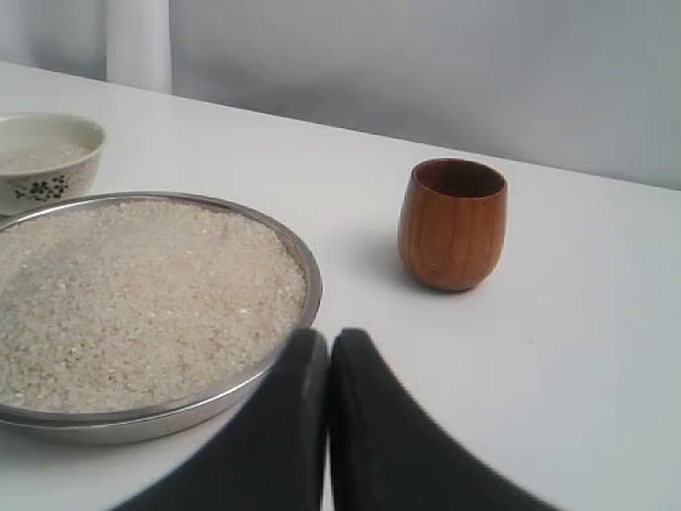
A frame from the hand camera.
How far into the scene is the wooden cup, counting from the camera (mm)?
Depth: 438 mm.
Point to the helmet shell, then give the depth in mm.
I don't see any helmet shell in this image.
